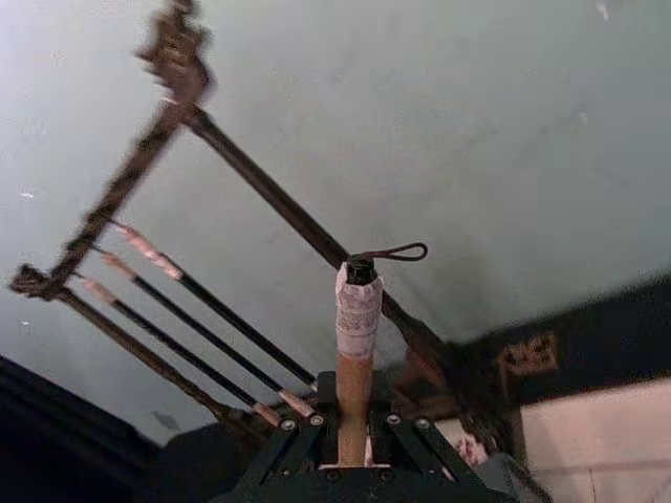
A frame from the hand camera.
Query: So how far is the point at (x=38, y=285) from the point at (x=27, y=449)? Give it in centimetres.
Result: Roughly 72.5 cm.
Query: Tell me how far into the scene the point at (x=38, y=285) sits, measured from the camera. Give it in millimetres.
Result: Roughly 368 mm.
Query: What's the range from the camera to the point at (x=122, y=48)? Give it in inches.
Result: Roughly 13.1 in.
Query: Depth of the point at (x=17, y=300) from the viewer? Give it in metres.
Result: Roughly 0.682 m.
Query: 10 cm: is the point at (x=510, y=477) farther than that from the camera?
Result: Yes.
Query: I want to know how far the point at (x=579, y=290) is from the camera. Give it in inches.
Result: Roughly 14.3 in.
